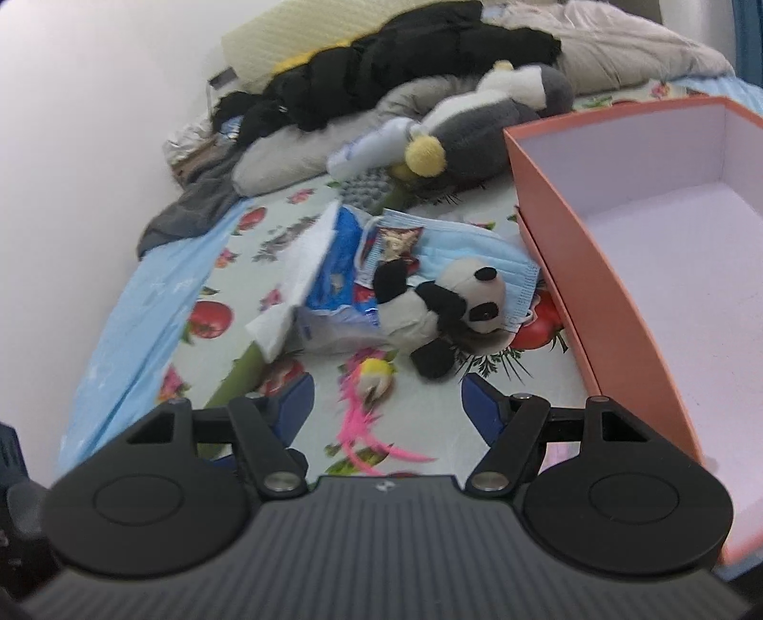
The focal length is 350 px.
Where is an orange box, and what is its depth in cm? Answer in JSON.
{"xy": [639, 218], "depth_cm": 30.3}
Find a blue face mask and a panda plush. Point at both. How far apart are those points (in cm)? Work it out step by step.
Blue face mask: at (443, 242), depth: about 35.4 cm
Panda plush: at (448, 311), depth: about 27.5 cm
Offset in the image plane: about 6.8 cm
Depth offset = 35.4 - 27.5 = 7.9 cm
Total distance = sqrt(offset in the image plane^2 + depth offset^2) = sqrt(6.8^2 + 7.9^2) = 10.4 cm
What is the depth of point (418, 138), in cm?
38.6
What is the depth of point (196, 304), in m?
0.453
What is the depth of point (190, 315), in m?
0.436
